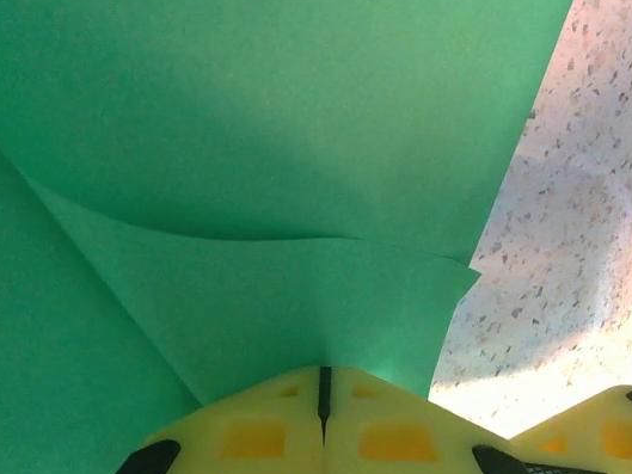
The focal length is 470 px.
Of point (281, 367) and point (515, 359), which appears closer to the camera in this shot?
point (281, 367)

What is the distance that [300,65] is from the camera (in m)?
0.069

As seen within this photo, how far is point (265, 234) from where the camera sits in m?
0.077

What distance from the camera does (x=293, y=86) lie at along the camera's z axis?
0.070 metres

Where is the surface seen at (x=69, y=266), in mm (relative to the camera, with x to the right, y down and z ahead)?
(-33, 4, 62)

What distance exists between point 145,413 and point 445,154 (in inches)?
2.83

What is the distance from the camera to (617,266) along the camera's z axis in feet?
0.503

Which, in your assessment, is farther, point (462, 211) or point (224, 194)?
point (462, 211)

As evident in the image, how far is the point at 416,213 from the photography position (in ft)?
0.306

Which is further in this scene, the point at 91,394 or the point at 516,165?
the point at 516,165

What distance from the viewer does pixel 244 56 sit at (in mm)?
64

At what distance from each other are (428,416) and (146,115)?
59 millimetres

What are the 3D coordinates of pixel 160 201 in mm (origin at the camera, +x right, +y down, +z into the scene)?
(-22, -5, 66)

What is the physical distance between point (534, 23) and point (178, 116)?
0.247 ft

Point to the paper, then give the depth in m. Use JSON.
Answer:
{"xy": [271, 139], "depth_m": 0.071}

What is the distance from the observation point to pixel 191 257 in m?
0.070

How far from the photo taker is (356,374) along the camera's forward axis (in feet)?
0.278

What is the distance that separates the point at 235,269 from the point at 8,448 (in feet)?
0.131
